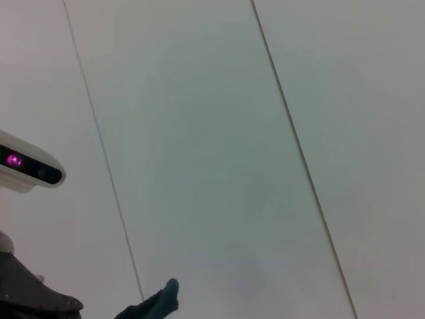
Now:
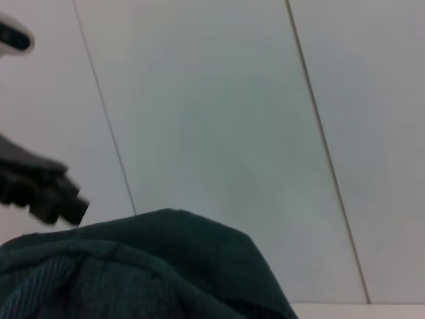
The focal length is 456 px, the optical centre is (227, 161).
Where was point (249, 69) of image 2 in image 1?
[256, 177]
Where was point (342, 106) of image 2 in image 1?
[346, 212]
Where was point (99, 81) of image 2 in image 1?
[115, 185]
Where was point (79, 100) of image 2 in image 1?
[95, 202]
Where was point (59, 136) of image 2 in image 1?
[74, 237]
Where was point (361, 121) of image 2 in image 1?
[364, 227]
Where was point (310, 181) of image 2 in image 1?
[320, 285]
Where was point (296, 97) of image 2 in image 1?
[302, 203]
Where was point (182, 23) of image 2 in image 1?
[194, 136]
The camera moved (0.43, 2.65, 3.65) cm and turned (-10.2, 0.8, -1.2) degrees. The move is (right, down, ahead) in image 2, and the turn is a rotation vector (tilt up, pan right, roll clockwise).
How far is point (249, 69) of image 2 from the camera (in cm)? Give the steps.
Match in image 1: (256, 177)
Lens distortion: small
Without the rotation = (256, 177) rotated by (10.2, -0.8, 1.2) degrees = (250, 96)
Disparity in y = 96 - 69 = 27 px
Pixels from centre = 96 - 161 = -65 px
Depth = (focal length · move down - pixels from centre · move ahead) / disparity = (456 · 2.65 - (-65) · 3.65) / 27 = (1208.4 - (-237.25)) / 27 = 1445.65 / 27 = 53.5 cm
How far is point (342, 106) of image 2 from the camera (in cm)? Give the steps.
Match in image 1: (346, 212)
Lens distortion: small
Without the rotation = (346, 212) rotated by (10.2, -0.8, 1.2) degrees = (338, 133)
Disparity in y = 133 - 106 = 27 px
Pixels from centre = 133 - 161 = -28 px
Depth = (focal length · move down - pixels from centre · move ahead) / disparity = (456 · 2.65 - (-28) · 3.65) / 27 = (1208.4 - (-102.2)) / 27 = 1310.6 / 27 = 48.5 cm
